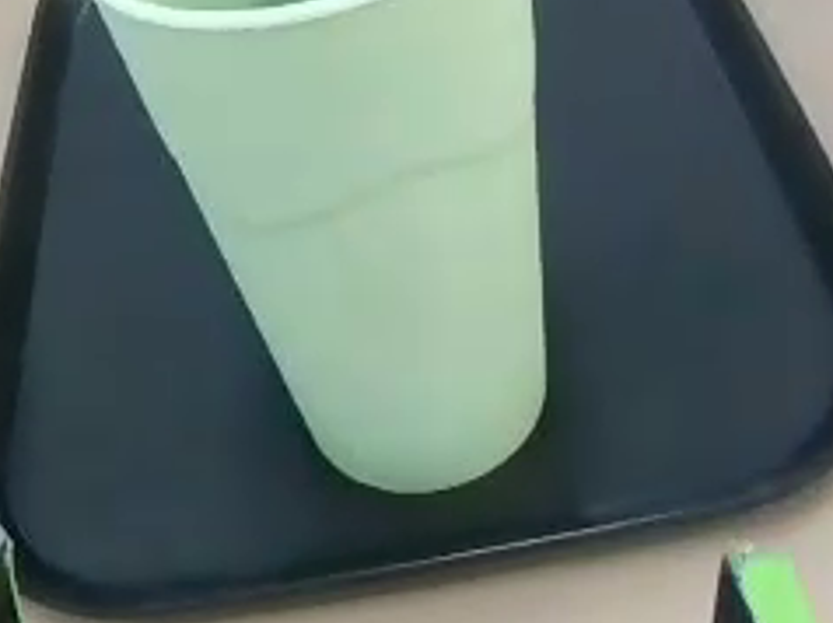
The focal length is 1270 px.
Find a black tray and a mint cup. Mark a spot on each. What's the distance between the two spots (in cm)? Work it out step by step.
Black tray: at (726, 208), depth: about 36.8 cm
Mint cup: at (334, 152), depth: about 22.7 cm
Offset in the image plane: about 11.5 cm
Depth offset = 36.8 - 22.7 = 14.1 cm
Distance = sqrt(offset in the image plane^2 + depth offset^2) = sqrt(11.5^2 + 14.1^2) = 18.2 cm
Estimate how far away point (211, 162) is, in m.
0.236
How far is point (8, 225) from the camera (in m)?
0.415
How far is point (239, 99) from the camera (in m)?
0.219
